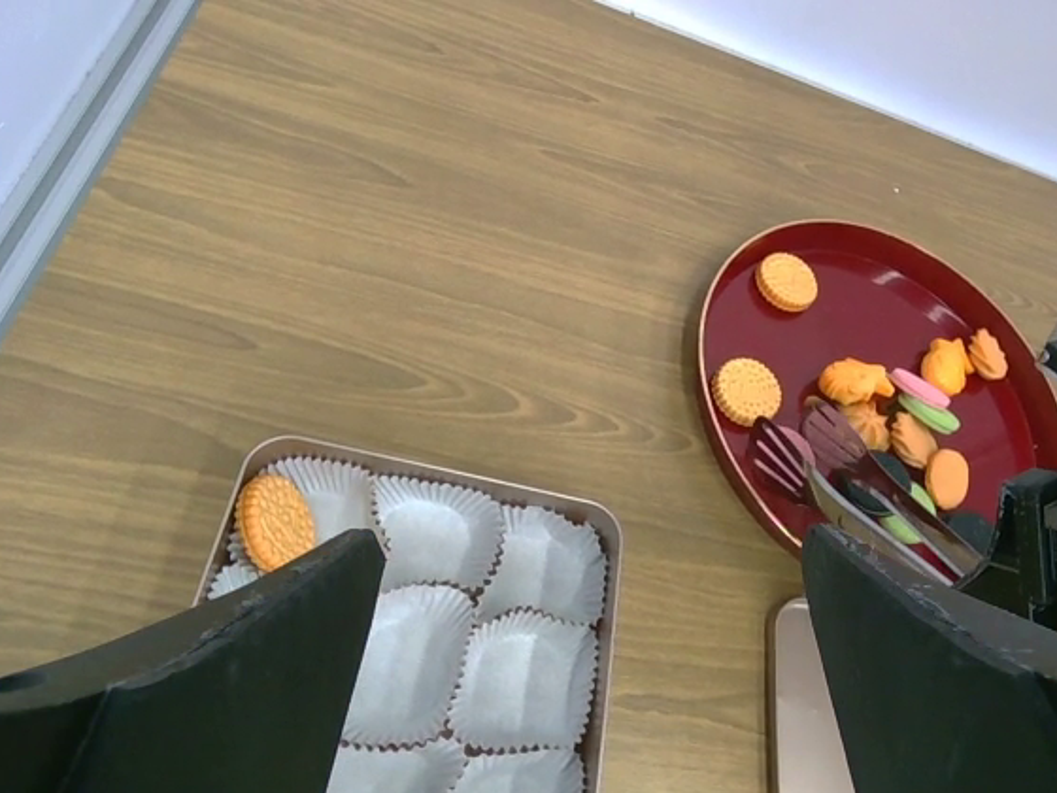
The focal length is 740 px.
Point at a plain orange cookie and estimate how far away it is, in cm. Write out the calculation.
Location: (786, 282)
Edge pixels: (763, 259), (810, 305)
Apparent span = sqrt((810 - 763)^2 + (305 - 259)^2) = 66 px
Actual span ≈ 4.8 cm
Depth = focal length * actual span / apparent span = 740 * 4.8 / 66 = 53.8 cm
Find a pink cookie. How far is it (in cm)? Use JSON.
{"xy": [906, 382], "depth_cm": 51.4}
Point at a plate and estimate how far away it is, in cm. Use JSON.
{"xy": [889, 297], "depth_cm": 57.7}
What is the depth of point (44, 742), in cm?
6.1
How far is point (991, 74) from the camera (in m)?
0.664
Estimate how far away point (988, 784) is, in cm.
7.9
